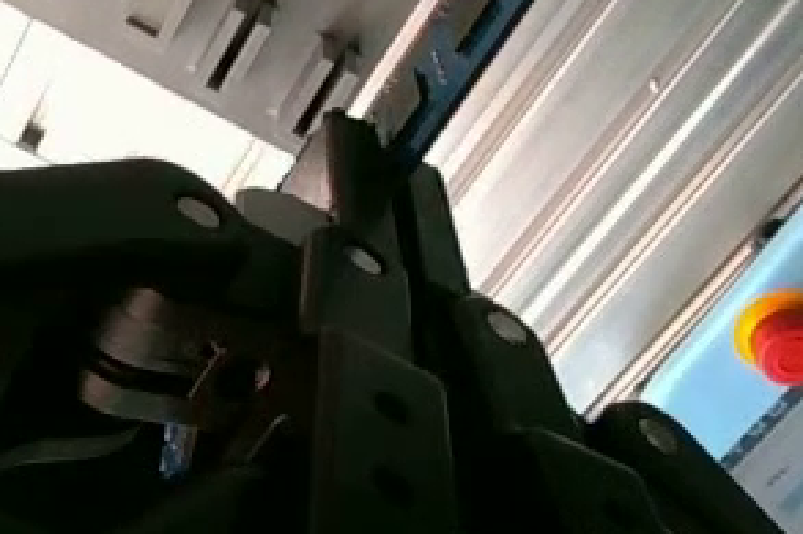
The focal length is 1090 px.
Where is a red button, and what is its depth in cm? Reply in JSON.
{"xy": [793, 343], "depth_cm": 41.1}
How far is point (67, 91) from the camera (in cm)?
42.6
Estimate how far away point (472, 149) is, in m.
0.432
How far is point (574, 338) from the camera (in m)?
0.477
